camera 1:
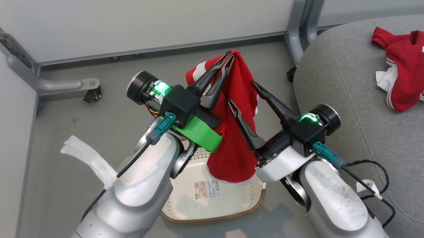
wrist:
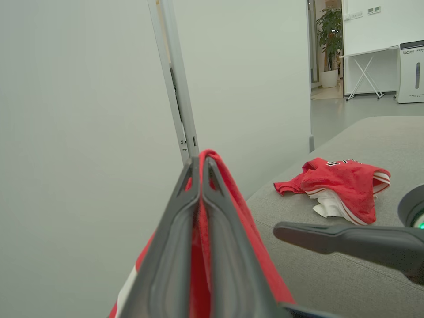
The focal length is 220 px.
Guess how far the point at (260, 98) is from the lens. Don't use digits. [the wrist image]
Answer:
One hundred two centimetres
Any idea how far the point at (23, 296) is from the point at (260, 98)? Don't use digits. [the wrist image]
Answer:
One hundred six centimetres
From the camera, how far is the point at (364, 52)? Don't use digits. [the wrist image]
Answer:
Three hundred thirty-one centimetres
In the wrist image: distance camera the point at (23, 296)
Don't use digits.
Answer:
Forty-six centimetres
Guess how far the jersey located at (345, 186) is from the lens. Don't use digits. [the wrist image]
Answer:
Forty-five centimetres
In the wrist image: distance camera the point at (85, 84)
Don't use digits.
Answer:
Fifty centimetres
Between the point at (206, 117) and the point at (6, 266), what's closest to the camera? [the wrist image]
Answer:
The point at (6, 266)
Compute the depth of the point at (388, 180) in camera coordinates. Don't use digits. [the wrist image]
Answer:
Forty-three centimetres
